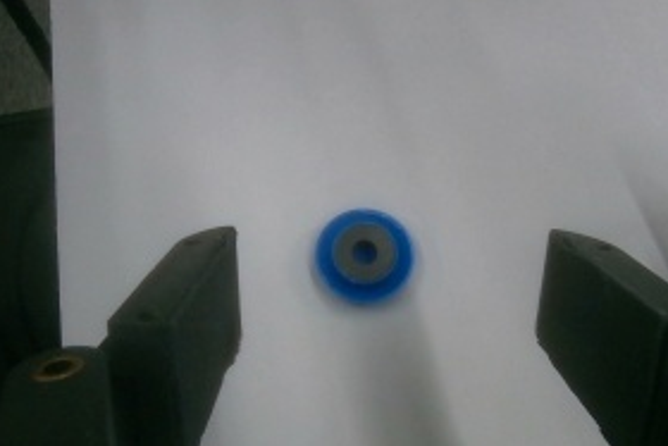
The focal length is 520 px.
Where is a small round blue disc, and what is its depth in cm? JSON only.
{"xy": [363, 246], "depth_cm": 15.7}
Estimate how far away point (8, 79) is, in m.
0.813
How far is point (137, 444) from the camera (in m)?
0.068
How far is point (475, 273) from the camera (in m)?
0.159
